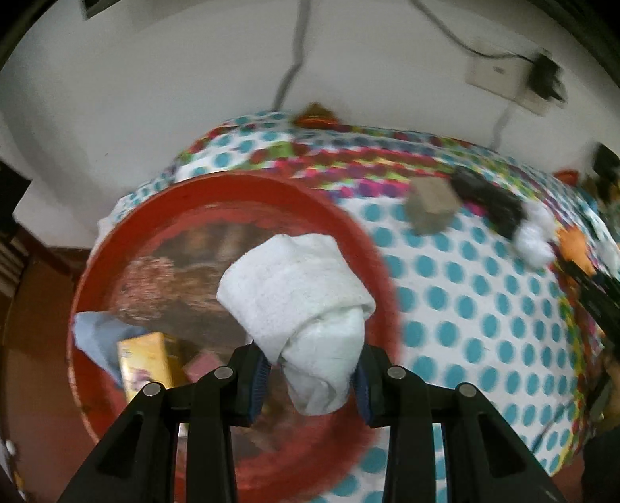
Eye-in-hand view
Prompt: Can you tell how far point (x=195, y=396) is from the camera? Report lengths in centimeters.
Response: about 6.0 centimeters

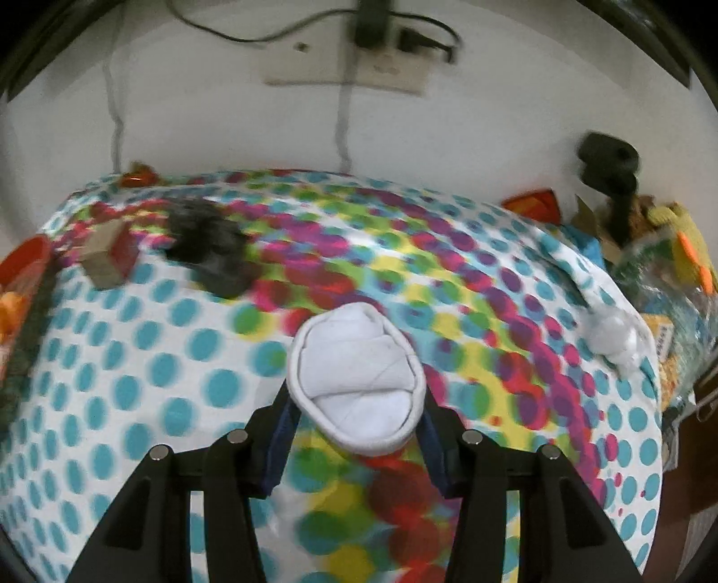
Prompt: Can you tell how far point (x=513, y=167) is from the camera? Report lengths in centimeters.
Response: about 26.1 centimeters

